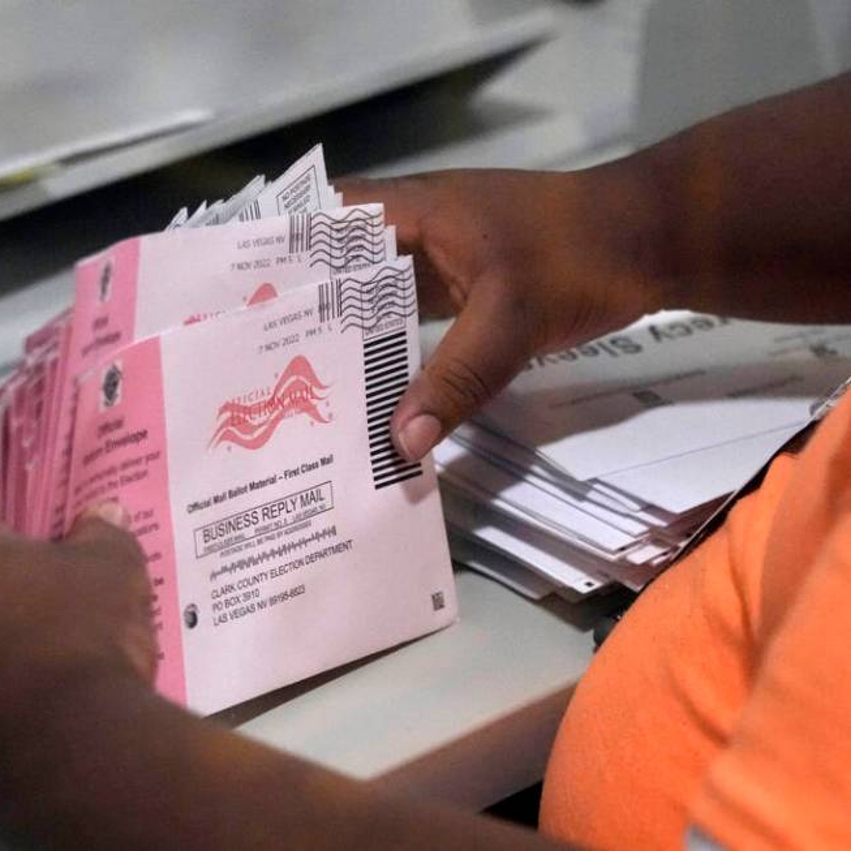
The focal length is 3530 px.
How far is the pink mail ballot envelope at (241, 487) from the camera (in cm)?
138.4
